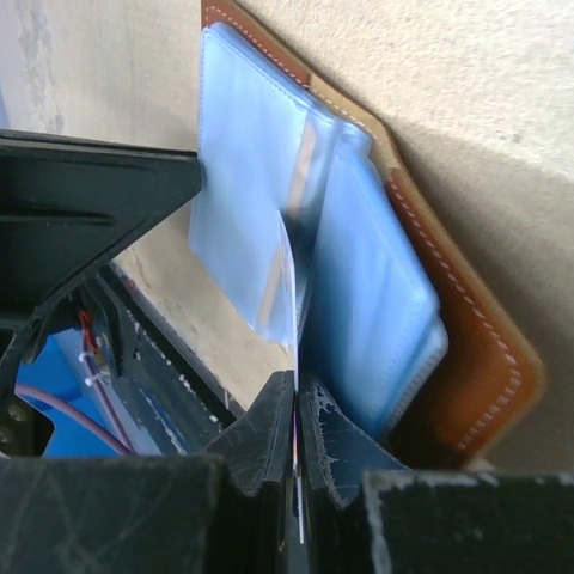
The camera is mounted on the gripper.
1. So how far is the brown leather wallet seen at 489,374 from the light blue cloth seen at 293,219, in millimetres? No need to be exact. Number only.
71
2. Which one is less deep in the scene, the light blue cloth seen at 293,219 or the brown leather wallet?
brown leather wallet
